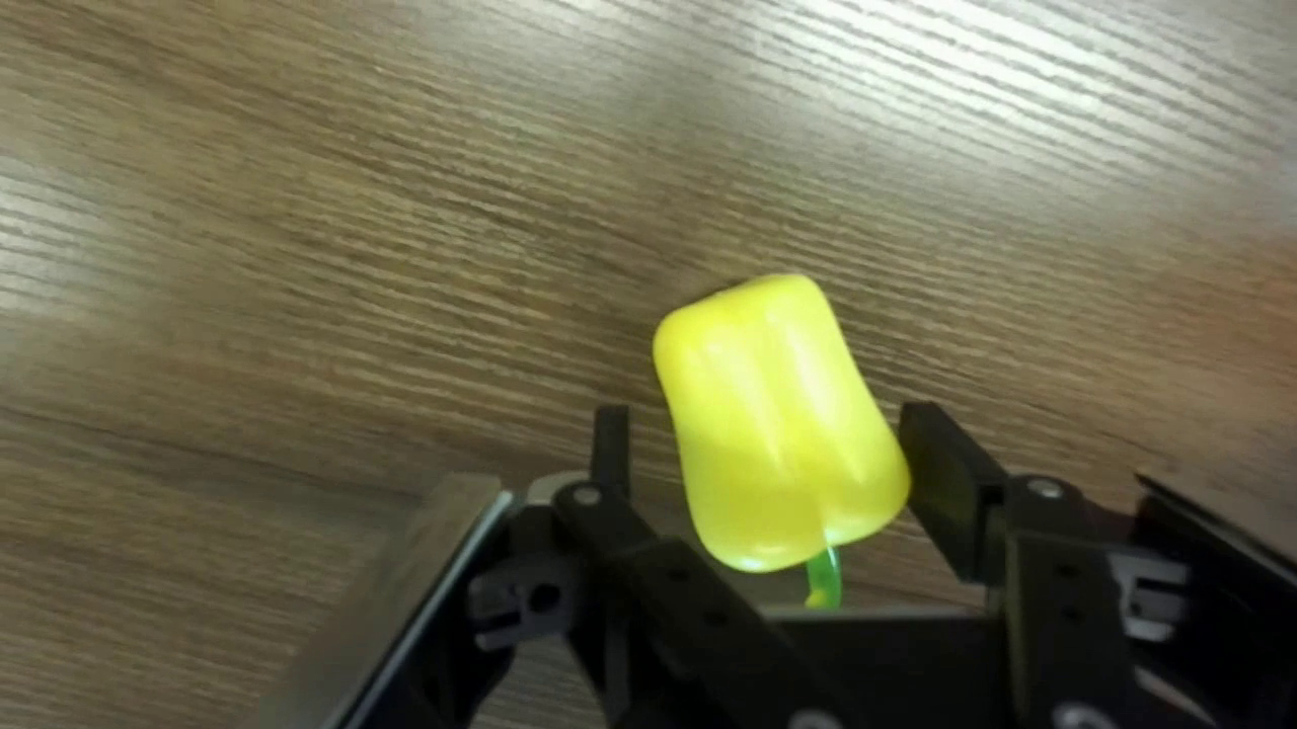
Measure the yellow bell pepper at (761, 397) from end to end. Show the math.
Actual size ≈ 5.8 cm
Endpoints: (719, 292), (823, 551)
Size in the image = √((823 - 719)² + (551 - 292)²) = 279 px
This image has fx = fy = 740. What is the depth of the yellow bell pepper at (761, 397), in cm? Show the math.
Distance from the camera = focal length · actual size / size in the image = 740 · 5.8 / 279 = 15.4 cm
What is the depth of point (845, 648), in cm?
8.9
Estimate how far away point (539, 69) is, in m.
0.166
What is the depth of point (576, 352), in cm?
17.8
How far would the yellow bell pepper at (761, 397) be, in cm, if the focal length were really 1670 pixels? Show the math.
Distance from the camera = focal length · actual size / size in the image = 1670 · 5.8 / 279 = 34.7 cm
